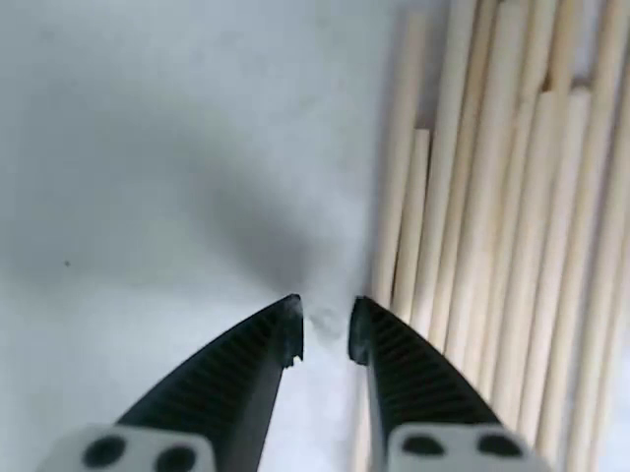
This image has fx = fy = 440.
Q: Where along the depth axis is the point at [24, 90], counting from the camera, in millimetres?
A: 117 mm.
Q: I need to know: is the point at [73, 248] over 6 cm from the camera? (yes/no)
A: Yes.
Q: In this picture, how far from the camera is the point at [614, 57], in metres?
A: 0.116 m.
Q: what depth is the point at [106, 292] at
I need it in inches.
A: 5.3 in.
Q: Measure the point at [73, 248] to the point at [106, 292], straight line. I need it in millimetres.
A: 16 mm.
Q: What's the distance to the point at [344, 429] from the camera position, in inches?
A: 6.1 in.
